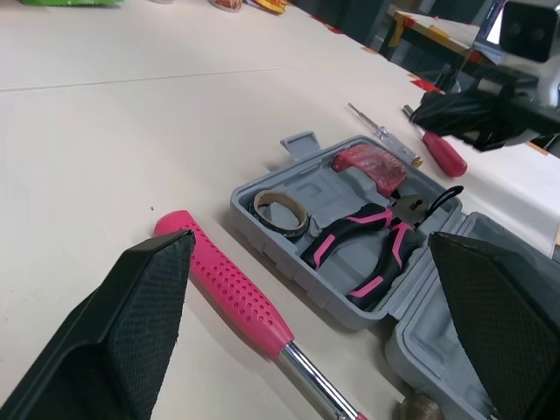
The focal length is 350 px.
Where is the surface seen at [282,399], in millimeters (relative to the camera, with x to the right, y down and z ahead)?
(-3, 84, 152)

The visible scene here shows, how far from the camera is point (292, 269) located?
0.648 feet

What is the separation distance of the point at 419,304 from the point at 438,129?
12.7 cm

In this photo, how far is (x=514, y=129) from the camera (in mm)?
257

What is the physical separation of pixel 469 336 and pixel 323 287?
0.363 ft

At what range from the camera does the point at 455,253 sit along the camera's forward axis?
0.089m

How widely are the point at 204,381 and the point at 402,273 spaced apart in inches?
5.63

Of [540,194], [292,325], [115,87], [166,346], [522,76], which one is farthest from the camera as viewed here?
[540,194]

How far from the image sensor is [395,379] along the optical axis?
0.178 metres

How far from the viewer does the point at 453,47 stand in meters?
1.195

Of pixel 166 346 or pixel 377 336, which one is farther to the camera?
pixel 377 336

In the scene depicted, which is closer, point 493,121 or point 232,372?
point 232,372

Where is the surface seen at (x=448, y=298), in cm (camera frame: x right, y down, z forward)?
(4.3, 2.3, 9.2)

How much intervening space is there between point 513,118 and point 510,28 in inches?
2.63

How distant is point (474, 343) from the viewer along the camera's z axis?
7.8 centimetres

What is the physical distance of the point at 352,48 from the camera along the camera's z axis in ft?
2.217

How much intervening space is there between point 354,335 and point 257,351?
58 mm

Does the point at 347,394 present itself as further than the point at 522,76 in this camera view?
No

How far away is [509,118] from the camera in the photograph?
0.827ft

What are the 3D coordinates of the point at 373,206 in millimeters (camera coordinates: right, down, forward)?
(65, -4, 266)

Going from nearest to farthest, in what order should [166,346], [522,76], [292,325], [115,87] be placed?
[166,346]
[292,325]
[522,76]
[115,87]

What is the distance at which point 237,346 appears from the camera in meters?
0.163

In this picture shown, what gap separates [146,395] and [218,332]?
0.098 metres
